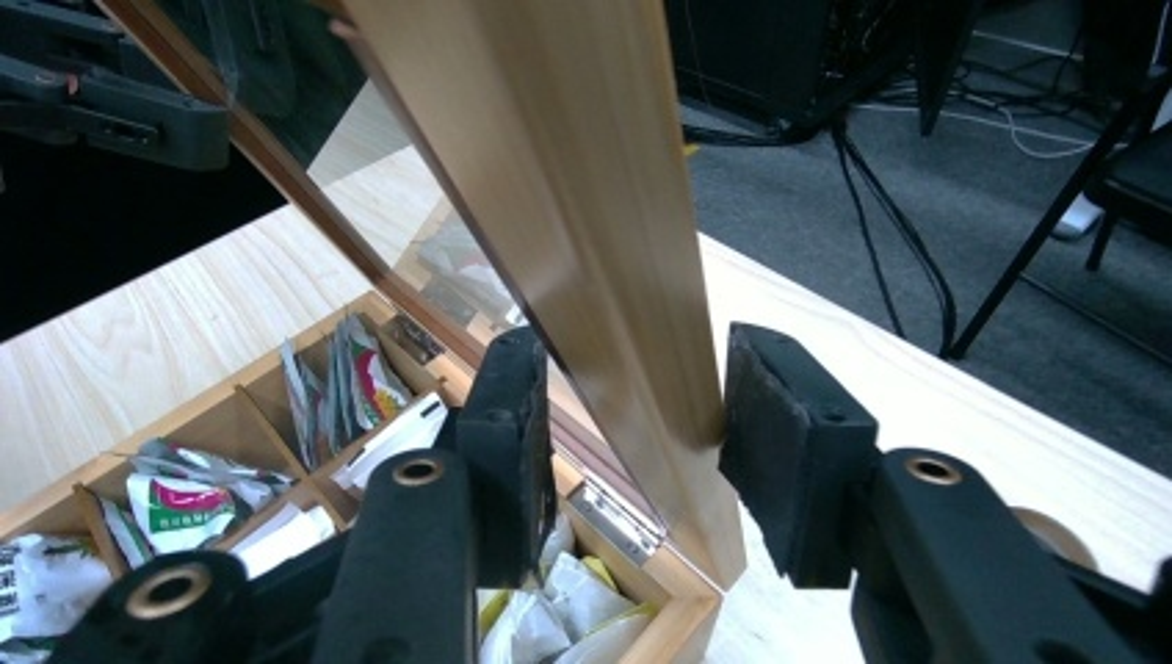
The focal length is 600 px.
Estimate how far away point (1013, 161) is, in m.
1.53
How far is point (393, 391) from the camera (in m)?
0.30
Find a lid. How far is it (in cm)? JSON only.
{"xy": [523, 84], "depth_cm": 4.8}
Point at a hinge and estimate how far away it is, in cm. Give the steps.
Position in the image: (601, 510)
Edge pixels: (578, 488), (650, 552)
Span in pixels = √((650 - 578)² + (552 - 488)²) = 96 px
Actual span ≈ 3.6 cm
Distance = focal length · actual span / span in pixels = 600 · 3.6 / 96 = 22.5 cm
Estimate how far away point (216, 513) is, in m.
0.24
